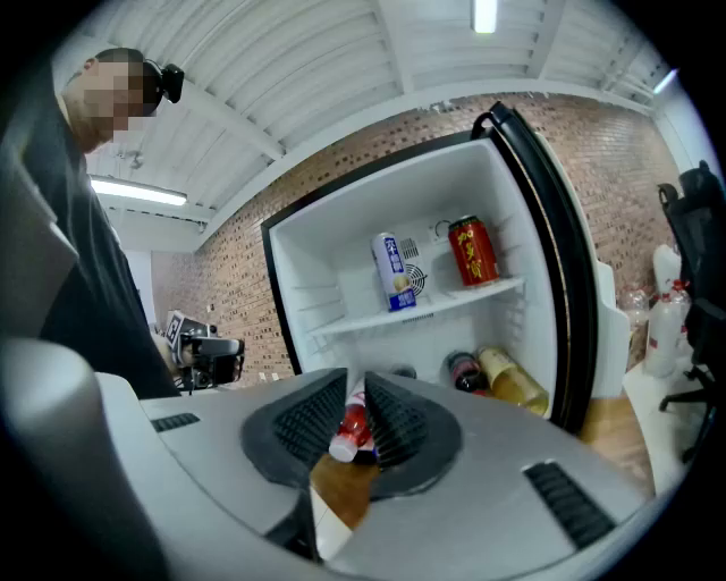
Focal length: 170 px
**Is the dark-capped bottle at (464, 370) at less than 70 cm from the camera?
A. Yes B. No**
A.

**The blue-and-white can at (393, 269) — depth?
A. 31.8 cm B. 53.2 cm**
A.

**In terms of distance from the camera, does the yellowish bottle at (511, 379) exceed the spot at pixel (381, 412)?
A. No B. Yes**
B.

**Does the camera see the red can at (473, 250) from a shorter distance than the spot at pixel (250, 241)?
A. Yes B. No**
A.

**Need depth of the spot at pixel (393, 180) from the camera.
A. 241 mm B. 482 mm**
A.

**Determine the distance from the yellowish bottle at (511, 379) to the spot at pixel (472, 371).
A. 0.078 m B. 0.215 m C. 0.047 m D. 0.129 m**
A.

